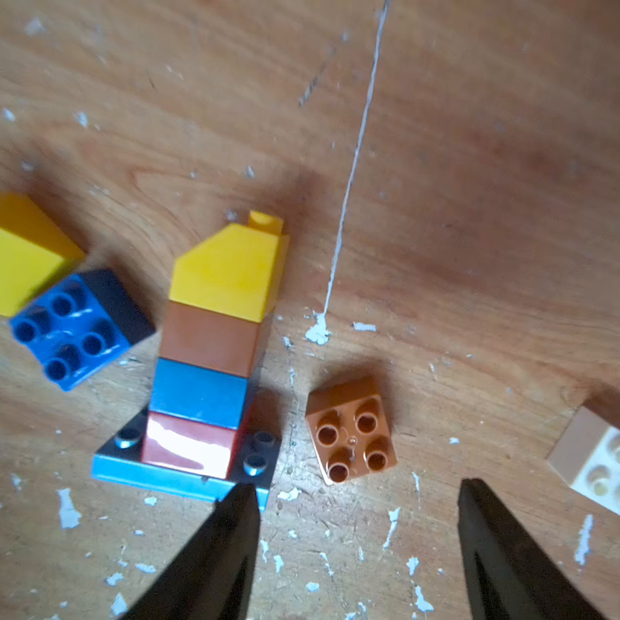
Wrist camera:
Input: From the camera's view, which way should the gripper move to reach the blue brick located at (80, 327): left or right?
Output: left
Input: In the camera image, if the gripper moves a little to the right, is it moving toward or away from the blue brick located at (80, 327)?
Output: away from
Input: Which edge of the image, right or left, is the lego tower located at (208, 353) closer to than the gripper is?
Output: left
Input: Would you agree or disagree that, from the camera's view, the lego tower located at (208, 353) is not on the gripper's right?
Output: agree
